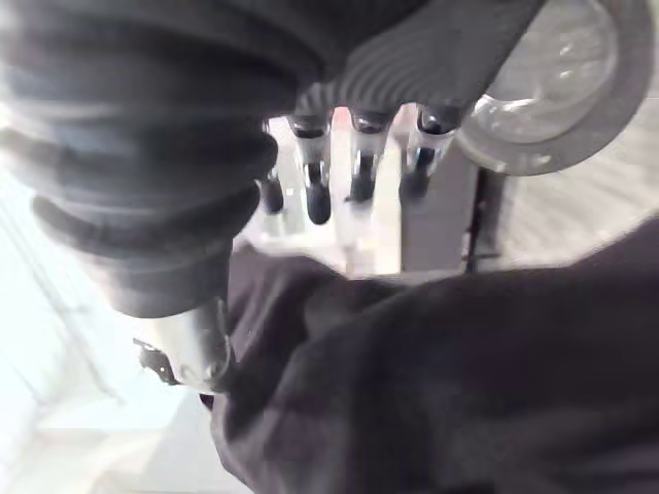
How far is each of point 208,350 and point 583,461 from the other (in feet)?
0.32

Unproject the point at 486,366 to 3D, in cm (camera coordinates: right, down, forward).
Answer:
(4.7, 3.1, 8.9)

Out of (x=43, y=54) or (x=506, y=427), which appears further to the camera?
(x=506, y=427)

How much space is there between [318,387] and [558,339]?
0.240ft

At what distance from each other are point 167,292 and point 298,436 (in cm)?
6.4

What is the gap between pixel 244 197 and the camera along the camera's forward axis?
67mm

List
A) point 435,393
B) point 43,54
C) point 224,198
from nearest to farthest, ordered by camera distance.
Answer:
point 43,54 → point 224,198 → point 435,393

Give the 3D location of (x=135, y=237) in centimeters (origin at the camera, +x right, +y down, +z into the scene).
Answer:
(-3.4, -0.4, 5.7)

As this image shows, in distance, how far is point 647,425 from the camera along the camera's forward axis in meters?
0.07

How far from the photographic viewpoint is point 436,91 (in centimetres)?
7.1

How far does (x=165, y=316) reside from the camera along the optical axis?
0.251 ft

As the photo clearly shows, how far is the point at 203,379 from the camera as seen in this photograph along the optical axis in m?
0.11

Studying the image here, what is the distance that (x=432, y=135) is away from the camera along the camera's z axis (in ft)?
0.40

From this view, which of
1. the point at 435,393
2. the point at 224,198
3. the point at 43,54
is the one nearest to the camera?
the point at 43,54

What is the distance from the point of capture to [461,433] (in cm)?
8.3

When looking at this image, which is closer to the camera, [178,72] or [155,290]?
[178,72]

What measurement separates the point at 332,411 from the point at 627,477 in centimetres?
7.1

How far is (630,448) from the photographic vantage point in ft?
0.23

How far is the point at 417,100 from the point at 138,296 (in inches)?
3.07

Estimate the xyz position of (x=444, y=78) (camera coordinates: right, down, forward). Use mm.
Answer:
(26, -39, 67)

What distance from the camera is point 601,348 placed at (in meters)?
0.09

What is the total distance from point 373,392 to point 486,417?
31 millimetres

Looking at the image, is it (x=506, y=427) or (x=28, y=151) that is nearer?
(x=28, y=151)
